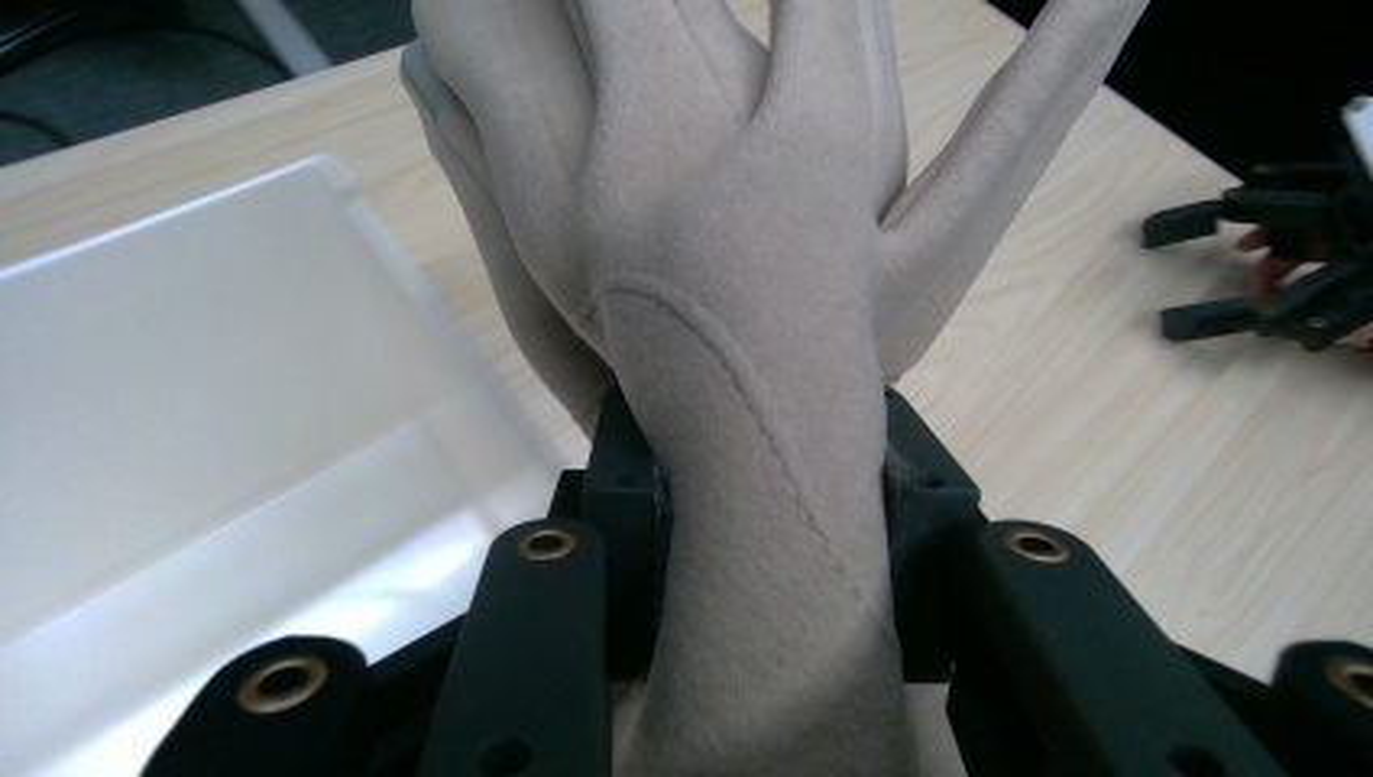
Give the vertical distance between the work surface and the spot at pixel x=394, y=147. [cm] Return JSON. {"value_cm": 0.0}
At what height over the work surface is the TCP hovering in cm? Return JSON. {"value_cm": 19.6}
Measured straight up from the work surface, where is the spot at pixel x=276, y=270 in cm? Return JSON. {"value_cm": 9.1}
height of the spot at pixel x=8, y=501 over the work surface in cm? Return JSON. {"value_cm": 5.0}
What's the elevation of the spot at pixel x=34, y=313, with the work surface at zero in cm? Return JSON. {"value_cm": 10.9}
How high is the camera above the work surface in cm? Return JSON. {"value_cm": 29.5}
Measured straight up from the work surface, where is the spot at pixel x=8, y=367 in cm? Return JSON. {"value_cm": 9.7}
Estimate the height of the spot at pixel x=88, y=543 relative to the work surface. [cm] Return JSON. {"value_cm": 1.9}
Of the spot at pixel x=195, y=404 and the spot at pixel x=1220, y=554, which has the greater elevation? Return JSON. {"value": "spot at pixel x=195, y=404"}
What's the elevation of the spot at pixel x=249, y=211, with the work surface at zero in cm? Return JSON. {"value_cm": 11.5}
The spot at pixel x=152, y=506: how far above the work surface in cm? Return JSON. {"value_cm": 2.0}
